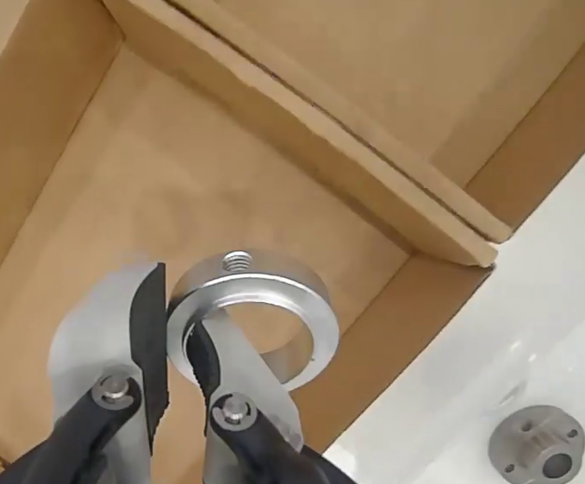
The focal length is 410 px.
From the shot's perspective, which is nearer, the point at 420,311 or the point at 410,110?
the point at 420,311

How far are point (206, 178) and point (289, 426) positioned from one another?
17.8 centimetres

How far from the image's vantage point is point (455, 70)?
0.831 feet

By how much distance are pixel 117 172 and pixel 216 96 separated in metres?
0.070

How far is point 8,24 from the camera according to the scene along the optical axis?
164 millimetres

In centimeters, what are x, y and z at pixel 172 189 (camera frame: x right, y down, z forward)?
(-6.8, -3.2, 23.8)

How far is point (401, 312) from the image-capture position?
0.760 ft

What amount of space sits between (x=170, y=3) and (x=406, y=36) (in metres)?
0.130

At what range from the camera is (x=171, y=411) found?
0.831 ft

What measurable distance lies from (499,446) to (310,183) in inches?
8.03

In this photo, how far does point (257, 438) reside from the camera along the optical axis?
77 millimetres

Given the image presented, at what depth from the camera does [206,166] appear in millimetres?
239

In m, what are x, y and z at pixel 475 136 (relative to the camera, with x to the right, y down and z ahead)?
(0.094, -0.054, 0.258)

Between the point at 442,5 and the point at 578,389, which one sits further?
the point at 578,389

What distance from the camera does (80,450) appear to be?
6.2 centimetres

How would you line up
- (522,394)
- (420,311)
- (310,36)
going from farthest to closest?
(522,394) → (310,36) → (420,311)

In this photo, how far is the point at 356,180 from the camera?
21.0 centimetres
